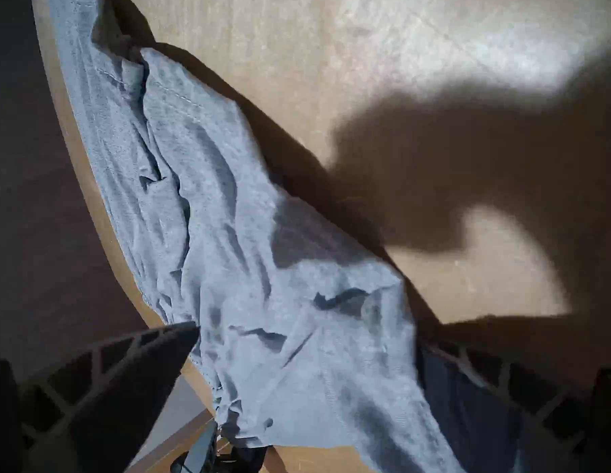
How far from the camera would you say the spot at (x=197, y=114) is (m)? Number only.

0.136

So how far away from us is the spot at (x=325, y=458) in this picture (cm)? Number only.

27.3

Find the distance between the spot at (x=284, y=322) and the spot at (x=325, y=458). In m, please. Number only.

0.181

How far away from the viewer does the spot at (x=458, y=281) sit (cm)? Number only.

9.4

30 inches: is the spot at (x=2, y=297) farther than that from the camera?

yes

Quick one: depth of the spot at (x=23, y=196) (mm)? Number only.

979

